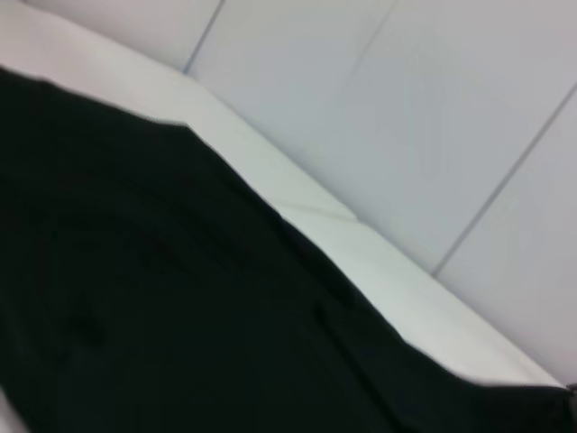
Give an estimate of the distance between point (417, 257) and the shirt at (163, 307). [inches] A rough figure will do. Answer in JSON.
=> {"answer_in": 29}
Give an estimate of the distance between point (323, 253) and point (512, 137). [inches] A rough figure will do. Answer in JSON.
=> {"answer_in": 19}
Give an estimate of the distance between point (167, 288) and point (574, 320). [inches] A rough figure will do. Answer in JSON.
=> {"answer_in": 29}
Give an estimate of the distance between point (432, 308) and point (196, 257). [inches] A rough figure will do. Answer in JSON.
=> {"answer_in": 18}
Guess how far point (574, 320) is from the lens. [inches] A rough figure will do. Answer in JSON.
=> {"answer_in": 35}
which one closer to camera, the shirt at (163, 307) or point (512, 137)? Answer in JSON.
=> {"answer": "shirt at (163, 307)"}
Less than 50 in from the camera: is that where point (417, 257) is? Answer in JSON.
=> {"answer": true}
